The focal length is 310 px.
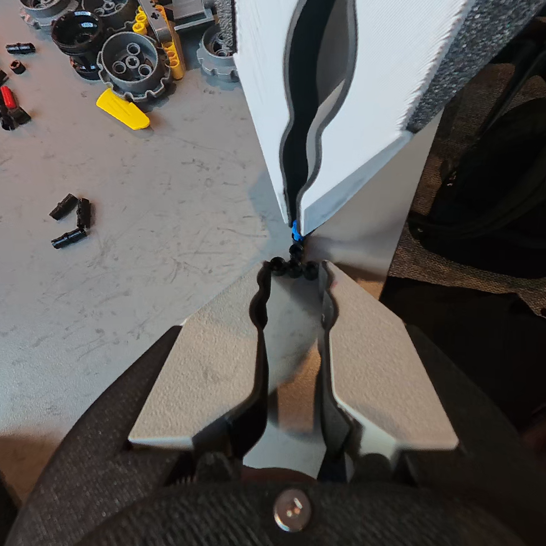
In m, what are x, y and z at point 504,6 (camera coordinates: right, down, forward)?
(0.045, -0.051, 0.060)

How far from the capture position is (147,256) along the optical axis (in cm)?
16.8

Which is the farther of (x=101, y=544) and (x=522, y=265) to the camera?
(x=522, y=265)

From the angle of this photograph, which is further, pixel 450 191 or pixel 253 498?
pixel 450 191

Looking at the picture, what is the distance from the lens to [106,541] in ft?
0.149

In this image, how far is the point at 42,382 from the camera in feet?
0.493

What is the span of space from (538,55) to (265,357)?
1.111m

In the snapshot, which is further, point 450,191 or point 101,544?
point 450,191

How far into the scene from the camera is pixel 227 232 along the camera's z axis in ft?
0.548

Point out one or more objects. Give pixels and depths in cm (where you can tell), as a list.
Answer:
- grey table (151, 284): 16.2 cm
- yellow wedge (123, 111): 19.3 cm
- tiny blue pin (296, 233)
- small black connector (293, 267): 15.0 cm

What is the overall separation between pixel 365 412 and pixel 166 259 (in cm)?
13.1

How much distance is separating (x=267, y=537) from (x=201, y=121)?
0.661ft

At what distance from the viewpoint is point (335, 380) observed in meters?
0.074

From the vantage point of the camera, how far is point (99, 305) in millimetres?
161

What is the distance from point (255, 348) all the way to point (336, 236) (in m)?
0.091

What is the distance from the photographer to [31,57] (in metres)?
0.226

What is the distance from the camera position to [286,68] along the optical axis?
94 millimetres

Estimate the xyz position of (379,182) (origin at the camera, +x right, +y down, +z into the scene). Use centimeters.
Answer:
(5.8, -4.8, 16.7)
